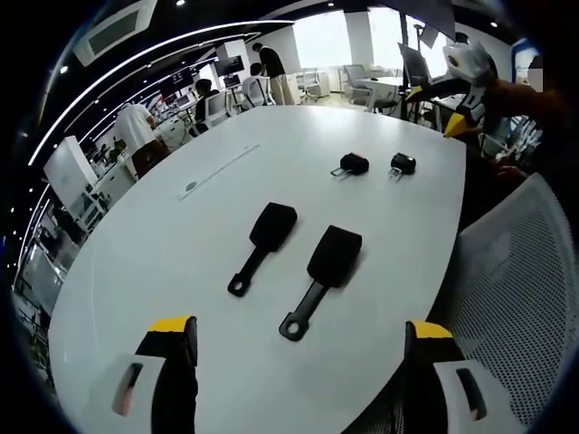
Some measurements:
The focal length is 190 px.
1. how far away is the spot at <262, 115> from the camera in this shot
I need it in inches. Roughly is fine.
33 inches.
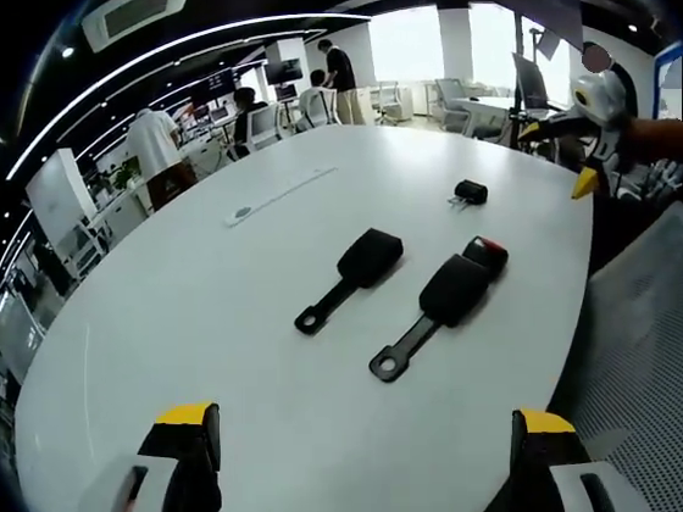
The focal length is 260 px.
2. how far away is the spot at <310, 93> from the camera in this shot
I need it in inches. Roughly is fine.
99 inches.
